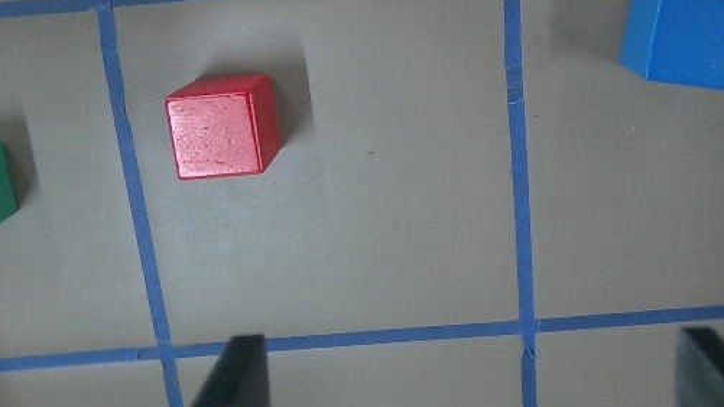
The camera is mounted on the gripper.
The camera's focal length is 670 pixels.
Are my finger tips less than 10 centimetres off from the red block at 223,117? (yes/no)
no
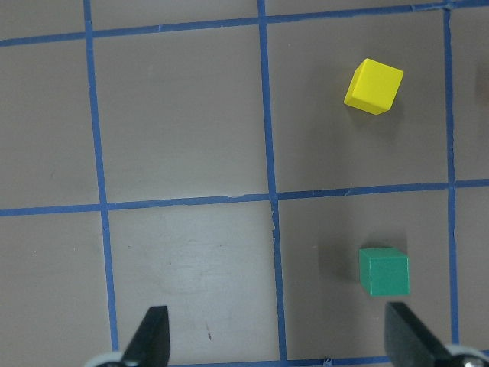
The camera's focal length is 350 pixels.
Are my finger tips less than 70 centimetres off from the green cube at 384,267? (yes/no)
yes
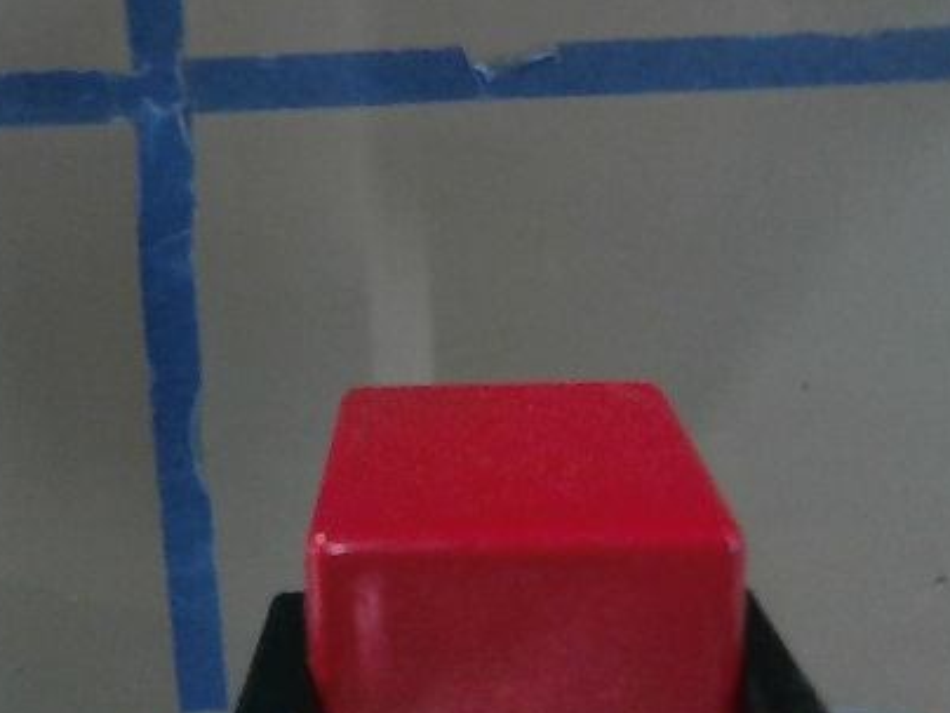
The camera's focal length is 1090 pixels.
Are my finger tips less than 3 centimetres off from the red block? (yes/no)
no
